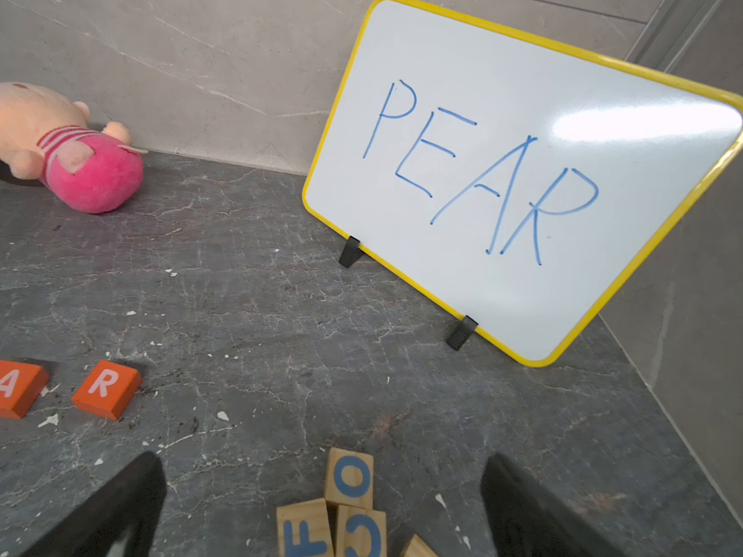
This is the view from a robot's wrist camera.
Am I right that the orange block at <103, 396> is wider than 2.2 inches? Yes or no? no
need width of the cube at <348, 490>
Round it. That'd be about 1 inch.
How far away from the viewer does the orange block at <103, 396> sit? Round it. Its depth is about 9 inches.
